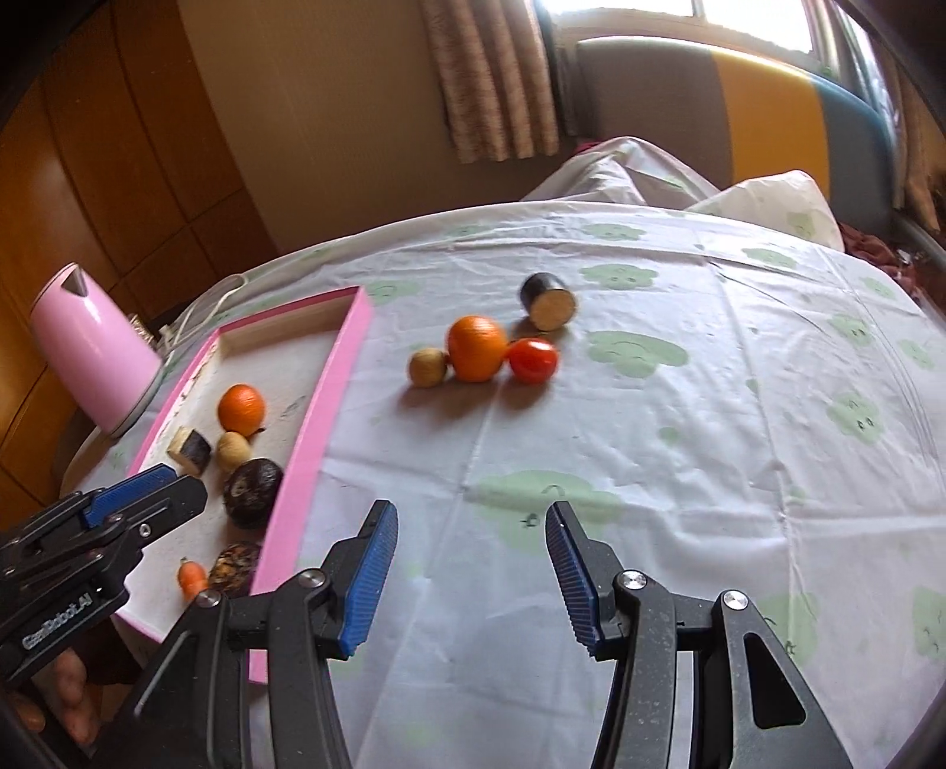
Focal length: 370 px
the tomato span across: 0.030 m
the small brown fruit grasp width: 0.025 m
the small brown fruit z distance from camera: 0.223 m
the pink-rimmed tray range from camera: 0.224 m
